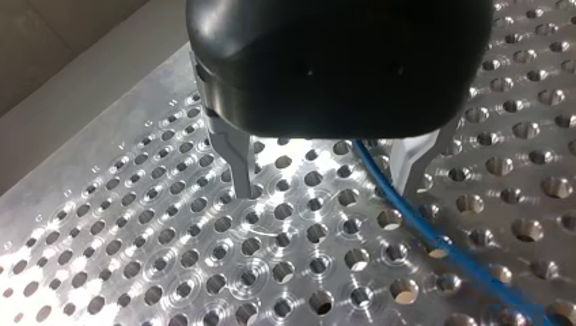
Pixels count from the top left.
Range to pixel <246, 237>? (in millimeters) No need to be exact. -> 174 millimetres
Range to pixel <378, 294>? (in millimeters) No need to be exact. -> 140 millimetres
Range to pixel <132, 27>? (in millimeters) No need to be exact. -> 2168 millimetres
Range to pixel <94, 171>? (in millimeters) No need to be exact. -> 240 millimetres
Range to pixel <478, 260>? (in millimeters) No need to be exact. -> 136 millimetres
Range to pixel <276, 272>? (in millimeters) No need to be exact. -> 159 millimetres
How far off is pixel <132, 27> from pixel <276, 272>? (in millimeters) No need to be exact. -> 2321 millimetres
